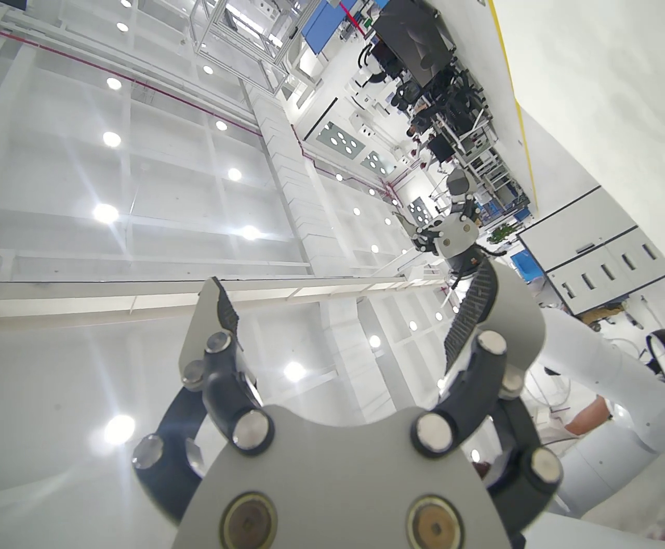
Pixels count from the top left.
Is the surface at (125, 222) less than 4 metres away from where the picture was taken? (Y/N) Y
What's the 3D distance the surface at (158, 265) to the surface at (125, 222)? 0.61 metres
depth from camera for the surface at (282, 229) 4.21 metres
